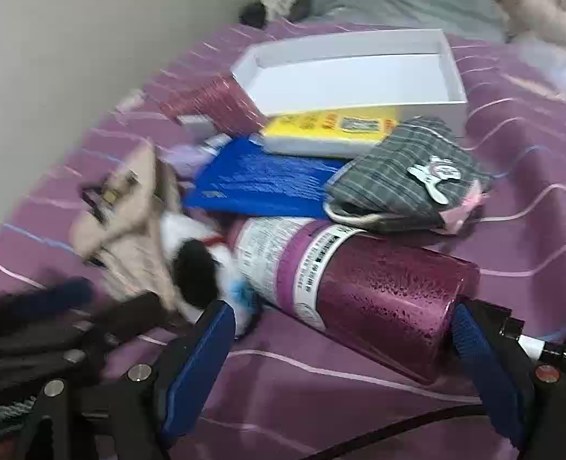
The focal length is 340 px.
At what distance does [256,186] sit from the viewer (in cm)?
20.2

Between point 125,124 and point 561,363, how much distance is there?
486 mm

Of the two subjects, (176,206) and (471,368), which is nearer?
(471,368)

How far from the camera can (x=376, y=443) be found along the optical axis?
0.12 m

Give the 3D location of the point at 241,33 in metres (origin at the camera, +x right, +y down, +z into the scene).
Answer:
(-0.098, -0.394, 0.593)

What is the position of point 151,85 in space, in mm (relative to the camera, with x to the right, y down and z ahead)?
(-210, -214, 450)

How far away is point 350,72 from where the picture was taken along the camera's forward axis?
1.259 ft

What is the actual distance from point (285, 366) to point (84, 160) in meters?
0.35

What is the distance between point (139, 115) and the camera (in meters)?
0.40

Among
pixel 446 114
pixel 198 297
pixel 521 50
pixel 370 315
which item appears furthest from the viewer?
pixel 521 50

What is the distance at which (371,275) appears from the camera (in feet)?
0.46

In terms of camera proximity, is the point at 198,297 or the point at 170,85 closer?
the point at 198,297

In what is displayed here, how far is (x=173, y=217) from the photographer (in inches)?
7.77

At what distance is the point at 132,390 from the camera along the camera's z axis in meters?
0.07

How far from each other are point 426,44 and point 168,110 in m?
0.33

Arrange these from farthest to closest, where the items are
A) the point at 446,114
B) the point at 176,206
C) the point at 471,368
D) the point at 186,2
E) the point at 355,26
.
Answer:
1. the point at 186,2
2. the point at 355,26
3. the point at 446,114
4. the point at 176,206
5. the point at 471,368

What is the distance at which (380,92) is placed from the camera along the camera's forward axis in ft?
1.10

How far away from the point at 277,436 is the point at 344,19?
782 mm

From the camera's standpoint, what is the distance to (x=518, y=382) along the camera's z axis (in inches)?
2.34

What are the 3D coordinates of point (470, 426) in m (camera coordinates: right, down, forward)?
(0.078, 0.090, 0.112)

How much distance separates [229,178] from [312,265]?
92mm

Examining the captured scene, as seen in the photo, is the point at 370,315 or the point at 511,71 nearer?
the point at 370,315

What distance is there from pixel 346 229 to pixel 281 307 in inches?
2.12
